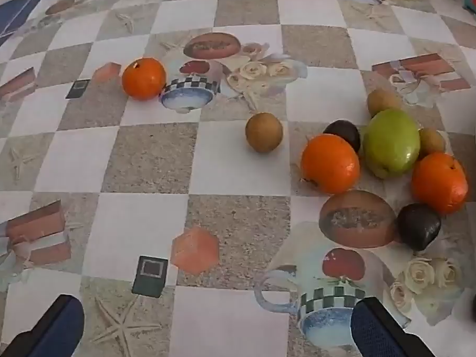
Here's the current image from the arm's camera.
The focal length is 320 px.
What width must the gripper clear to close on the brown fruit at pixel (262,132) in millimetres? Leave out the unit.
25
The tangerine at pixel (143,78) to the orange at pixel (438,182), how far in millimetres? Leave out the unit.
222
